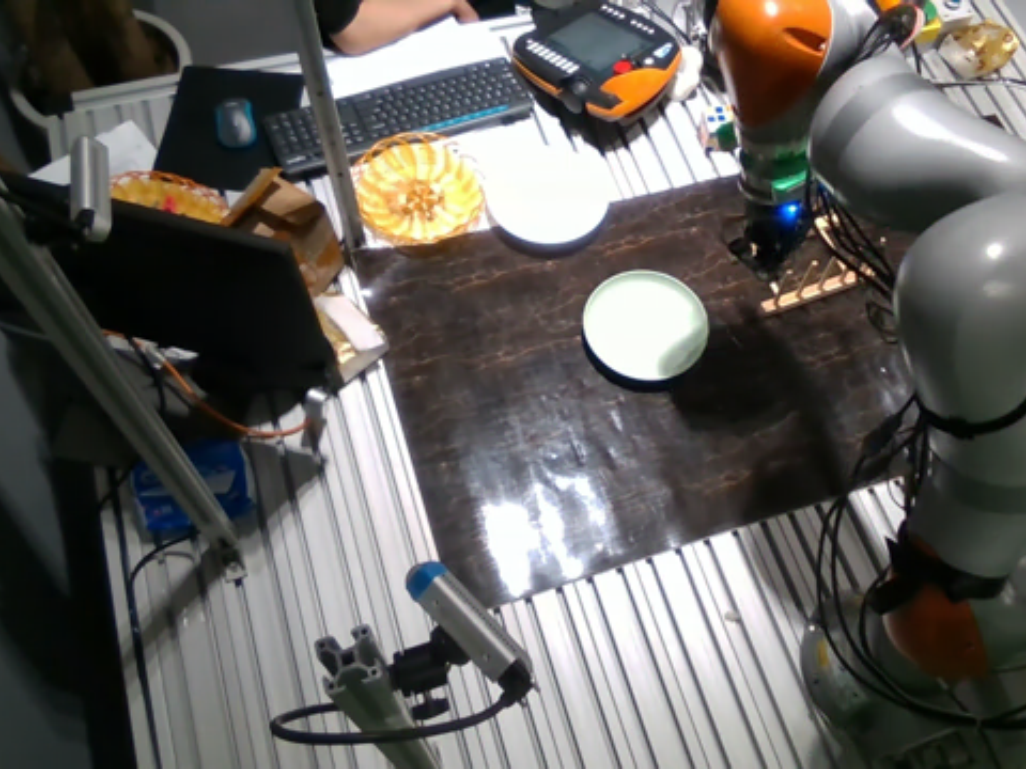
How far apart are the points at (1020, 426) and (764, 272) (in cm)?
55.0
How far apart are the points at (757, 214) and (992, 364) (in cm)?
49.8
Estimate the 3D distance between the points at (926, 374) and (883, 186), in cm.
18.3
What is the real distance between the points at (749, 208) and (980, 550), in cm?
52.4
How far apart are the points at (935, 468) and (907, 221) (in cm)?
23.3
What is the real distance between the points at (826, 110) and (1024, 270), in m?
0.27
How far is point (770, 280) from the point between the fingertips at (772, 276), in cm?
1.8
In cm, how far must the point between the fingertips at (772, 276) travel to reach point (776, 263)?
2.7
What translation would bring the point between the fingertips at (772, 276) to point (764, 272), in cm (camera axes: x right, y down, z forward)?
-1.6, -0.2, -3.0
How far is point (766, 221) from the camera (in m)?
1.21
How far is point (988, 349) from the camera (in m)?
0.76
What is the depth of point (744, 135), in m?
1.11
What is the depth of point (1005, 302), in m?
0.74
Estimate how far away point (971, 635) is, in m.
0.93
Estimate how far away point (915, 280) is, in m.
0.78
